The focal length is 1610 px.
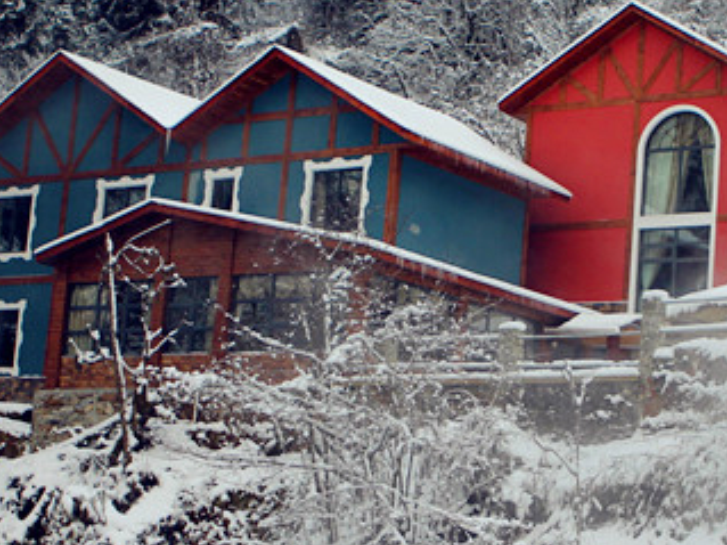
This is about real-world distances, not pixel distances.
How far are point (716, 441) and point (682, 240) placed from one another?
10.1 metres

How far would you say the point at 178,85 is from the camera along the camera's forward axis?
39.2 metres

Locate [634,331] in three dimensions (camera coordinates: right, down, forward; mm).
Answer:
(4034, 882, 23671)

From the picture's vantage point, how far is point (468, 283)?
23.4 metres

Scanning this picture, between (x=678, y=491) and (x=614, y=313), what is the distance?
10141 mm

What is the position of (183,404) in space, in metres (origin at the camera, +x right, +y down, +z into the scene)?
(-2.39, 1.77, 21.77)

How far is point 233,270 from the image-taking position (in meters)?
23.2

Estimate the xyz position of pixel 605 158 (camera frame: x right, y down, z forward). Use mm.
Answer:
(4242, -2003, 27981)

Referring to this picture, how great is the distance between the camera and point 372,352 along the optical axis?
18.5m

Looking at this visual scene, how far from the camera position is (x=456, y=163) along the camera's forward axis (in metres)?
26.1

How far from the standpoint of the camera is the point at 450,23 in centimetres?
3899

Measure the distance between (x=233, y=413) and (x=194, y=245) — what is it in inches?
157

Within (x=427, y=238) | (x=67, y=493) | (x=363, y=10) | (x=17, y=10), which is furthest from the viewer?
(x=363, y=10)

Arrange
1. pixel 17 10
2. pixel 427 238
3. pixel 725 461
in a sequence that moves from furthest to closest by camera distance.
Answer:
pixel 17 10, pixel 427 238, pixel 725 461

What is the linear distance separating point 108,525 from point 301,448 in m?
2.92

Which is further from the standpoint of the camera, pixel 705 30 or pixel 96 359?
pixel 705 30

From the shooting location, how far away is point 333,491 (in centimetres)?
1716

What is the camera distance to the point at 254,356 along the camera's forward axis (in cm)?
2210

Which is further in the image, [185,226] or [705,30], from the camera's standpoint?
[705,30]

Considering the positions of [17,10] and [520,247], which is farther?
[17,10]

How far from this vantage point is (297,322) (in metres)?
22.4

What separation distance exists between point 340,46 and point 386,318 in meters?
21.3

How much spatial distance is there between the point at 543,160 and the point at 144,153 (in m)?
7.28
